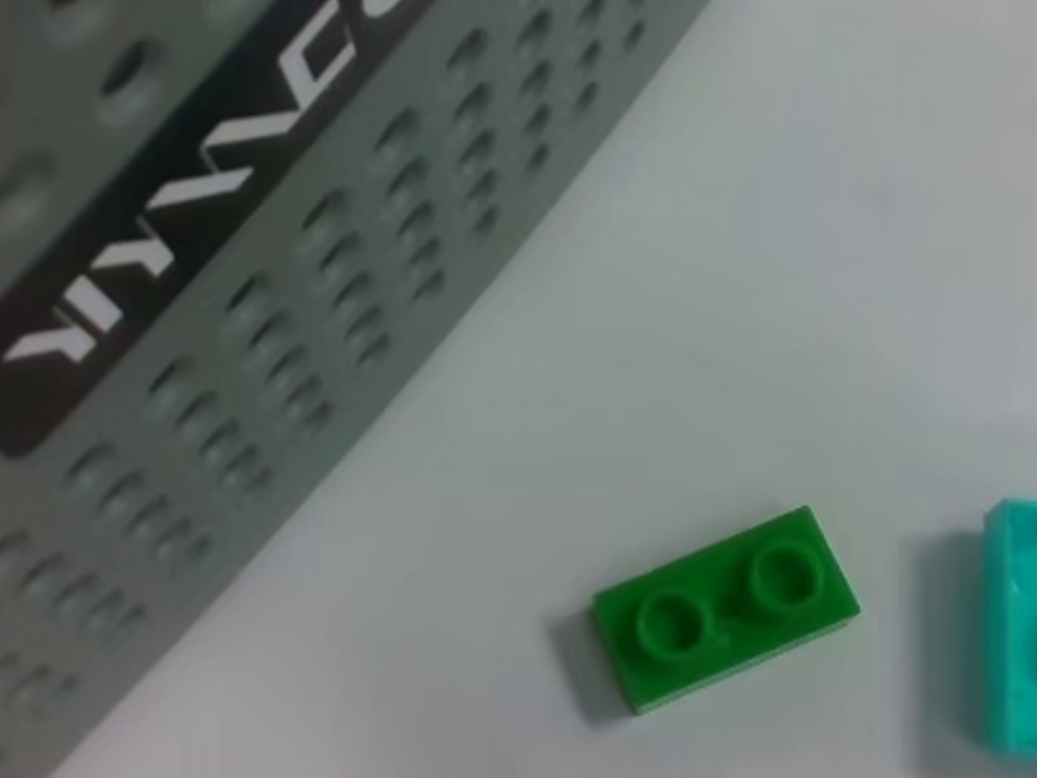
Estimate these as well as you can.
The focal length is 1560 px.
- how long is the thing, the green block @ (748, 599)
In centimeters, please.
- approximately 3.1 centimetres
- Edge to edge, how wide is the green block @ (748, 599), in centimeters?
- approximately 1.5 centimetres
